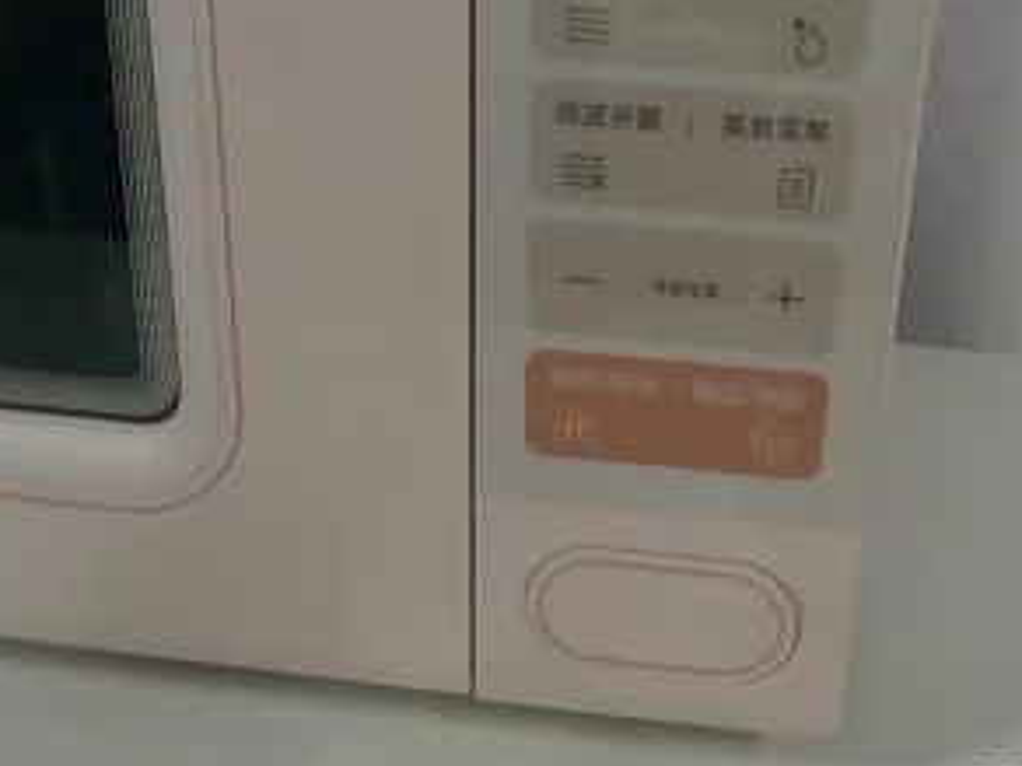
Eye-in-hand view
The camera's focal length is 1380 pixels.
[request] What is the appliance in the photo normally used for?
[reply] It is normally used for heating or cooking food.
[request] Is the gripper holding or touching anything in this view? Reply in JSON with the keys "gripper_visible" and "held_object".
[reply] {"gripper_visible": false, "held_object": null}
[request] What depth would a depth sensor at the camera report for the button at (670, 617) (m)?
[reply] 0.289
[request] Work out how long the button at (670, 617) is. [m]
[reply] 0.056
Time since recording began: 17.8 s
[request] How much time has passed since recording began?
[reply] 17.8 seconds have passed since recording began.
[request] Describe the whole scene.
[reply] The lower part of a pale pinkish microwave sits on a light surface, with part of its dark door window showing at the left. On the right is a control panel with several greyish buttons marked with icons and Chinese text, and an orange one beneath them. Below the panel is a large rounded oval button in the same pale colour as the body.
